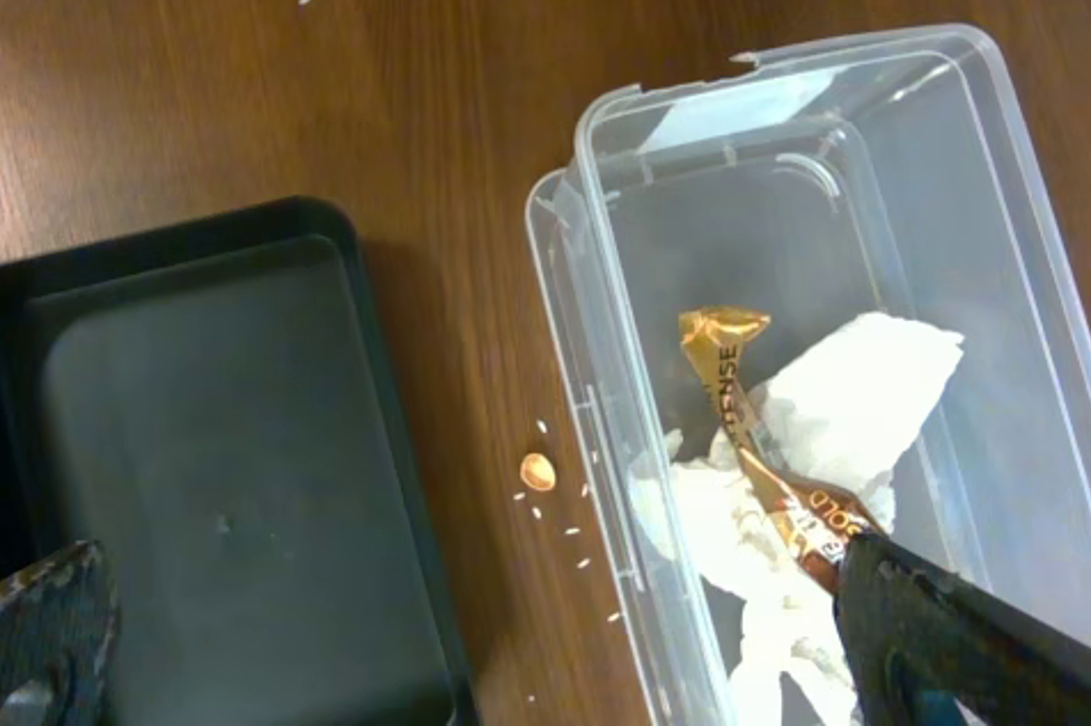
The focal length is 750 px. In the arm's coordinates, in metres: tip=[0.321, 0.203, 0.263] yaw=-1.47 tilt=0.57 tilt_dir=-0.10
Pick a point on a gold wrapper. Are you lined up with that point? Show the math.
Gold wrapper: at (814, 509)
Spot straight below the gripper: (410, 444)
Offset right in the picture ~ 0.181 m
Offset up in the picture ~ -0.026 m
Picture right, in the arm's axes = (cos(yaw), sin(yaw)) = (cos(-1.47), sin(-1.47)) = (0.101, -0.995)
Picture up, in the arm's axes = (-sin(yaw), cos(yaw)) = (0.995, 0.101)
Move = offset right * picture right + offset up * picture up = 0.181 * (0.101, -0.995) + (-0.026) * (0.995, 0.101) = (-0.008, -0.183) m
Target = tip + move = (0.321, 0.203) + (-0.008, -0.183) = (0.313, 0.020) m
Distance to move = sqrt((-0.008)**2 + (-0.183)**2) = 0.183 m
Lined up (within 0.02 m)? 0.183 >= 0.02, so no
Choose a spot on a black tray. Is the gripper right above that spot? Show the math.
Black tray: at (157, 367)
Spot straight below the gripper: (410, 444)
Offset right in the picture ~ -0.120 m
Offset up in the picture ~ 0.033 m
Picture right, in the arm's axes = (cos(yaw), sin(yaw)) = (cos(-1.47), sin(-1.47)) = (0.101, -0.995)
Picture up, in the arm's axes = (-sin(yaw), cos(yaw)) = (0.995, 0.101)
Move = offset right * picture right + offset up * picture up = -0.120 * (0.101, -0.995) + 0.033 * (0.995, 0.101) = (0.021, 0.123) m
Target = tip + move = (0.321, 0.203) + (0.021, 0.123) = (0.342, 0.326) m
Distance to move = sqrt(0.021**2 + 0.123**2) = 0.125 m
Lined up (within 0.02 m)? 0.125 >= 0.02, so no
